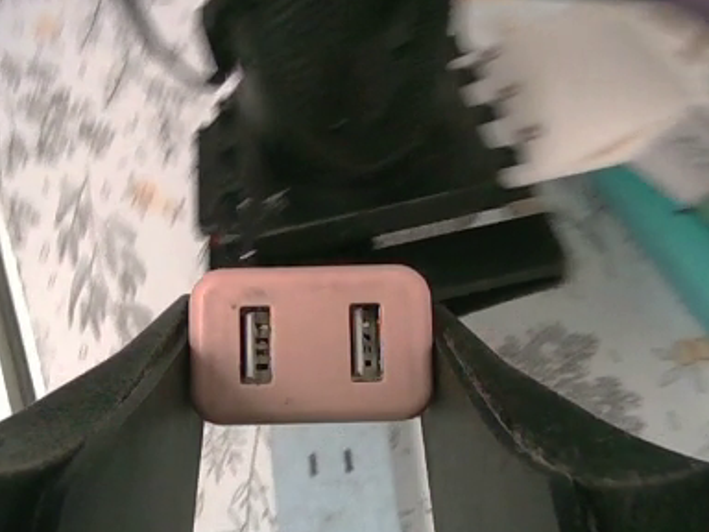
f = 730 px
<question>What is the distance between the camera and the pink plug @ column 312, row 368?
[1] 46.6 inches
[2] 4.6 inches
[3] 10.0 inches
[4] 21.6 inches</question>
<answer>[2]</answer>
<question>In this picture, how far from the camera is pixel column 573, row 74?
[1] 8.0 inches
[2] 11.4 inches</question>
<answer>[1]</answer>
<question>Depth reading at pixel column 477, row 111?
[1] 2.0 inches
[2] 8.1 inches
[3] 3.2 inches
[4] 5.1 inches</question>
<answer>[2]</answer>
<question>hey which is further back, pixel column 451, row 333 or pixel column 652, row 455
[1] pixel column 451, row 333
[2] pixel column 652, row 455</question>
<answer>[1]</answer>
